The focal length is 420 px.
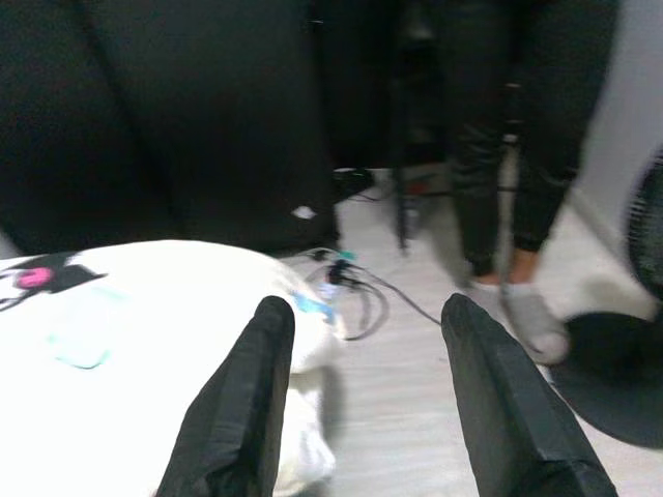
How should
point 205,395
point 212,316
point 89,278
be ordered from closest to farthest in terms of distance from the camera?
point 205,395 → point 212,316 → point 89,278

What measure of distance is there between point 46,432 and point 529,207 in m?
0.955

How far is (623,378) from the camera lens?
935 mm

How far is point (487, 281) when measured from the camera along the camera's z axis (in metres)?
1.106

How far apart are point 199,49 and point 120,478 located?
0.873 meters

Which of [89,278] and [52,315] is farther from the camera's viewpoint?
[89,278]

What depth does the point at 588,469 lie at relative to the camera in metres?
0.061

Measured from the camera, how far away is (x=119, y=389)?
0.392m

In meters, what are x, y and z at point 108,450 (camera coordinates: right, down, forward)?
(-0.195, 0.174, 0.362)

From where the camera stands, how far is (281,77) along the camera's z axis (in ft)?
3.263

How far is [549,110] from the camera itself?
0.835 m

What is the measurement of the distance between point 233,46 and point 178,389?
79.9 cm

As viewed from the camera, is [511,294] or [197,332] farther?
[511,294]

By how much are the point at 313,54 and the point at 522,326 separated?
82.2 cm

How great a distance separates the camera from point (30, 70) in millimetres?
936

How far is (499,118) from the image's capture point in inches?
34.53

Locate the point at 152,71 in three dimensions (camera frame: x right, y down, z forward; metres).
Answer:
(-0.415, -0.402, 0.957)

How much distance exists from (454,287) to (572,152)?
1.611ft

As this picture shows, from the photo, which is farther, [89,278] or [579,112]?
[579,112]

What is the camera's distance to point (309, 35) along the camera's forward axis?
945 mm

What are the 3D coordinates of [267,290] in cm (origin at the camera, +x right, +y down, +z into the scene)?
(-9.5, 6.0, 60.0)

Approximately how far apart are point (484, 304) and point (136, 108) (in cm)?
98.5

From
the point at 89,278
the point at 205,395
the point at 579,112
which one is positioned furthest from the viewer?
the point at 579,112
